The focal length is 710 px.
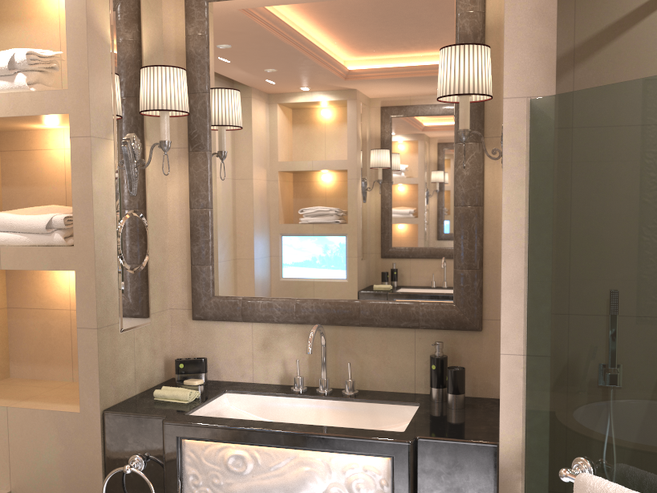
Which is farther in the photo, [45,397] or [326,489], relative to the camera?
[45,397]

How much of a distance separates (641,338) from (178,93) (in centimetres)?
271

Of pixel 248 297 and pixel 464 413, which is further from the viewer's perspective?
pixel 248 297

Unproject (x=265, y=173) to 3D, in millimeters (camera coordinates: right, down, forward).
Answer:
(-240, -277, 2704)

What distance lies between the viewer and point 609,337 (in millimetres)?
3731

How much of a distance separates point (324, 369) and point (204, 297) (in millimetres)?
562

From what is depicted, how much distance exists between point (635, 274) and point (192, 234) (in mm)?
2445

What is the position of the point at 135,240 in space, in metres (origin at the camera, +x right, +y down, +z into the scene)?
(-0.71, -0.02, 2.62)

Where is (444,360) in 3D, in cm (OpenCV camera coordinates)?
(41, 40, 247)

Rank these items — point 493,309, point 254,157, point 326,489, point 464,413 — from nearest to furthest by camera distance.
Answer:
point 326,489
point 464,413
point 493,309
point 254,157

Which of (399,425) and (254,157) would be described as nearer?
(399,425)

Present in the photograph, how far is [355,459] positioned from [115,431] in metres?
0.85

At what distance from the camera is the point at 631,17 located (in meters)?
2.34

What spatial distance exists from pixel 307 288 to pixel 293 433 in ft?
2.17

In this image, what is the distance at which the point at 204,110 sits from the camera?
274 cm

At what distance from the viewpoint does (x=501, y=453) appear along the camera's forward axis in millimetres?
1793

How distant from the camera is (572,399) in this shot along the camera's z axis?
3.66 metres

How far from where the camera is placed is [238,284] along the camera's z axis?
2759mm

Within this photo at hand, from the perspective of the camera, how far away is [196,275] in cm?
278

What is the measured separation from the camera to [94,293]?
7.84 ft

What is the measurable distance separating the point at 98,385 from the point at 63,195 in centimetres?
85

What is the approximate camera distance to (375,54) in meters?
2.56

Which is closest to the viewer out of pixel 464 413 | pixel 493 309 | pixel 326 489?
pixel 326 489
